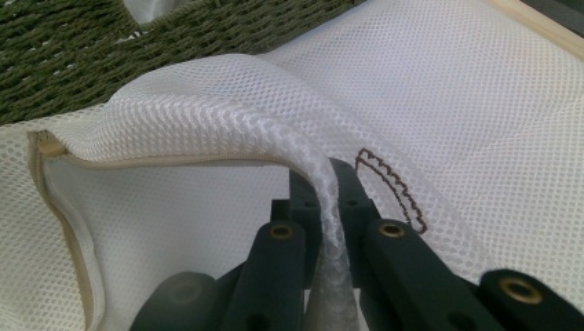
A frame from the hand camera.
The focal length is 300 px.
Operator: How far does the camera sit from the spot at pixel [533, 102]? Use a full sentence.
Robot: Seen from the camera, the spot at pixel [533, 102] lies at a depth of 234mm.
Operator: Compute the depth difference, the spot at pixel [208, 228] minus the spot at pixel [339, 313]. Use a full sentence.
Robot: The distance from the camera to the spot at pixel [208, 228] minus the distance to the spot at pixel [339, 313] comes out to 136mm.
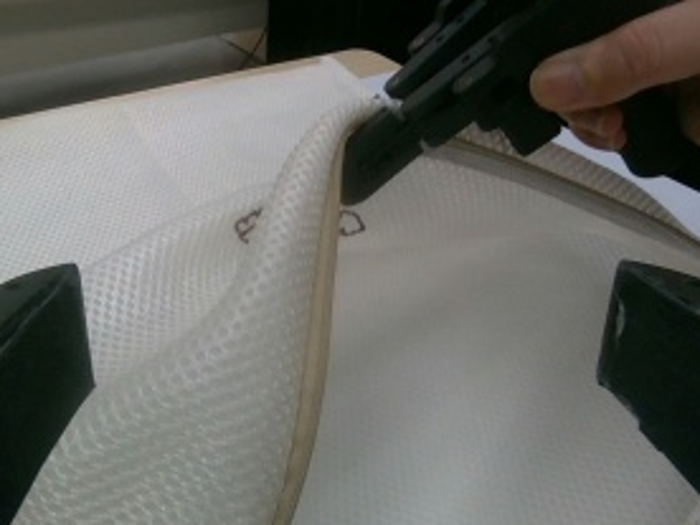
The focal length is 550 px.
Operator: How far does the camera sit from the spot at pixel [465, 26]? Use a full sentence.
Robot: Seen from the camera, the spot at pixel [465, 26] lies at a depth of 212mm.
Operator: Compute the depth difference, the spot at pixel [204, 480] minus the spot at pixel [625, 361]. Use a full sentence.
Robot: The distance from the camera to the spot at pixel [204, 480] minus the distance to the spot at pixel [625, 361] comes out to 39mm.
